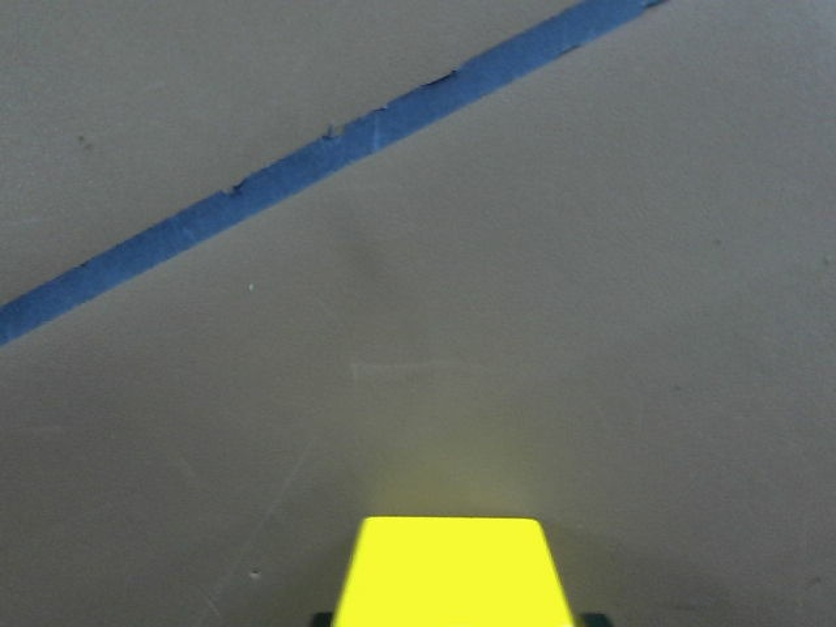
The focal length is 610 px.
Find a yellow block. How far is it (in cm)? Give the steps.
Pixel: (422, 571)
Edges: (349, 572), (555, 572)
Size in the image = 555 - 349 = 206 px
Physical size ~ 4.9 cm
Depth = focal length * physical size / size in the image = 610 * 4.9 / 206 = 14.5 cm
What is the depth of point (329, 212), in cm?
16.3
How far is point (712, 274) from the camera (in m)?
0.161
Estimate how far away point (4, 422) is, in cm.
17.4
